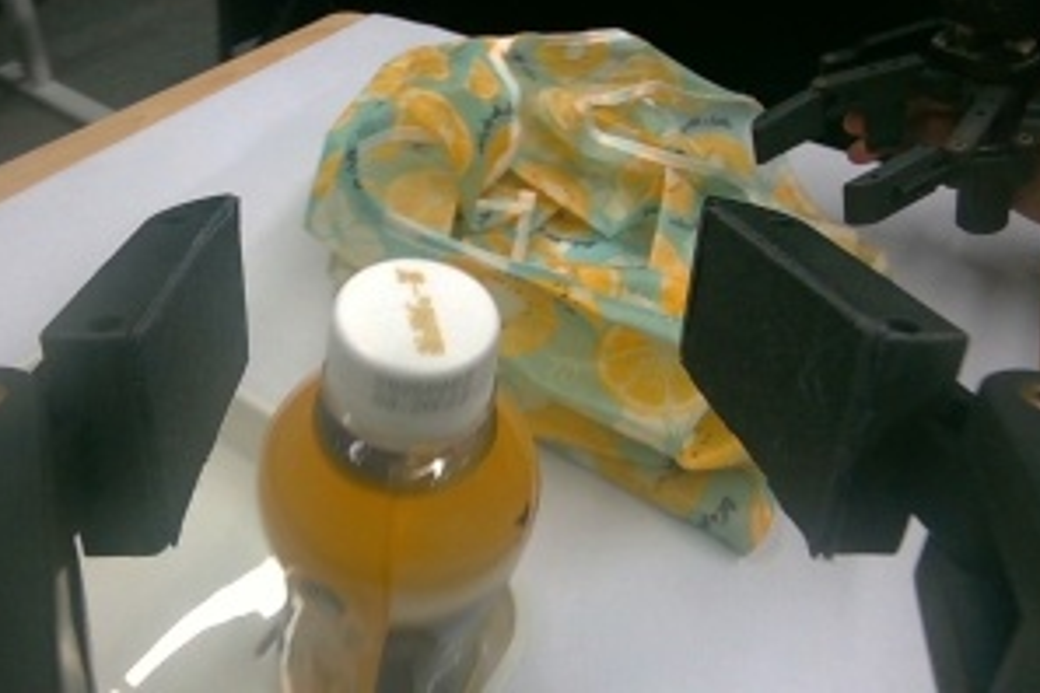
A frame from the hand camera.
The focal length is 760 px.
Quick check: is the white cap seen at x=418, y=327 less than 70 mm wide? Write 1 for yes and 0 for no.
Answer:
1
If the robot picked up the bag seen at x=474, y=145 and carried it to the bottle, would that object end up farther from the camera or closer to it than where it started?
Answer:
Closer.
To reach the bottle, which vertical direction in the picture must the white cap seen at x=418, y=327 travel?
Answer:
Down.
